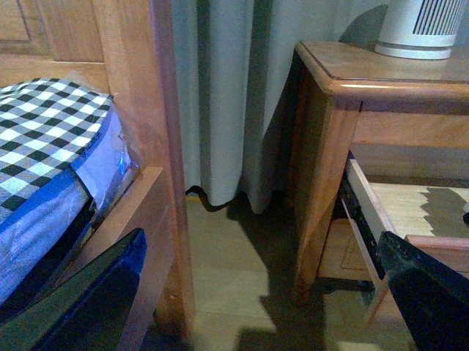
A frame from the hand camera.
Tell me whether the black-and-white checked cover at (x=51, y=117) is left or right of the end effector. left
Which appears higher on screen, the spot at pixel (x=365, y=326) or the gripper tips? the gripper tips
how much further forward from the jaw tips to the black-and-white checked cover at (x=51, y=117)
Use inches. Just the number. 6.9
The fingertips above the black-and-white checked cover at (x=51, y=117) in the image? no
